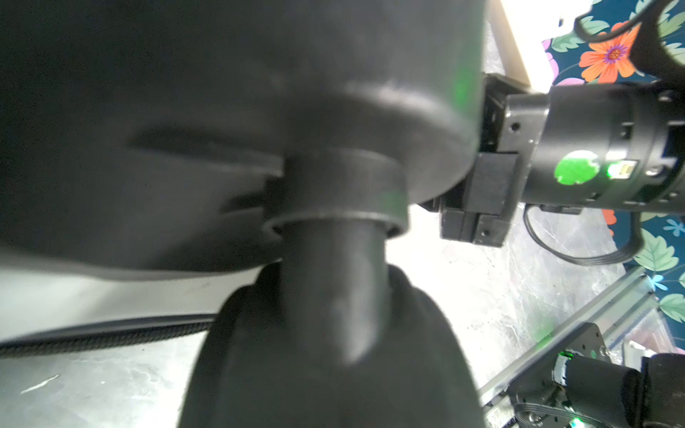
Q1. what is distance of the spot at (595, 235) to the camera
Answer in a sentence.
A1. Seen from the camera, the spot at (595, 235) lies at a depth of 413 millimetres.

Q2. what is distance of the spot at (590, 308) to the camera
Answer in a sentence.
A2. Seen from the camera, the spot at (590, 308) lies at a depth of 374 millimetres.

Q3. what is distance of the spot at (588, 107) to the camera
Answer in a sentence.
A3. Seen from the camera, the spot at (588, 107) lies at a depth of 101 millimetres.

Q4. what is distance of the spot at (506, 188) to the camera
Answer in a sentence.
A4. Seen from the camera, the spot at (506, 188) lies at a depth of 108 millimetres.

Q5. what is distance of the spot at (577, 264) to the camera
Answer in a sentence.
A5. Seen from the camera, the spot at (577, 264) lies at a depth of 381 millimetres.

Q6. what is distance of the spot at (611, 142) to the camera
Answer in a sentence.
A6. Seen from the camera, the spot at (611, 142) lies at a depth of 101 millimetres.

